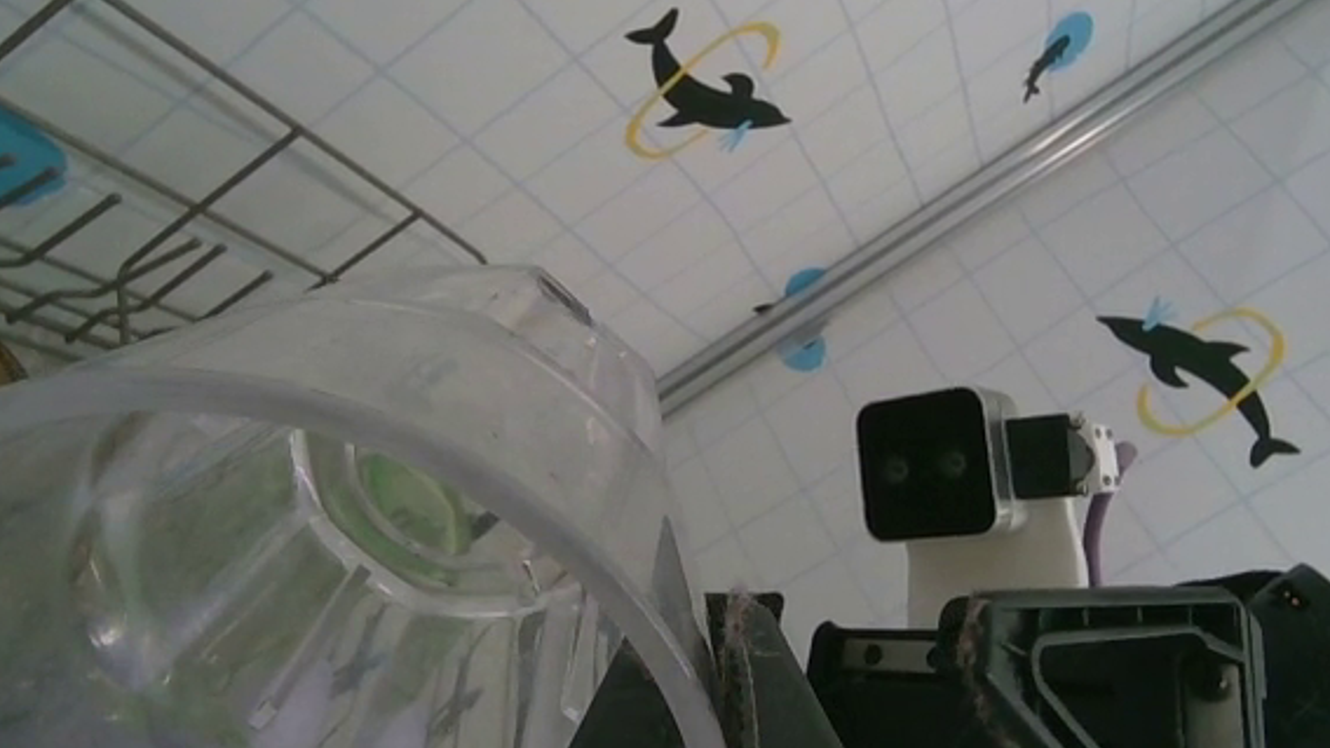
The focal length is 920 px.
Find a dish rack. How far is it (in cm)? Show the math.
Location: (59, 306)
Opposite edges: (23, 346), (217, 64)
Size in pixels = sqrt((217 - 23)**2 + (346 - 64)**2) = 342 px
Real size ~ 17.4 cm
Depth = focal length * real size / size in pixels = 920 * 17.4 / 342 = 46.8 cm
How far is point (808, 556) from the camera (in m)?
0.880
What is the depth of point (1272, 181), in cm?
81.3
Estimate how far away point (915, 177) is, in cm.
85.6
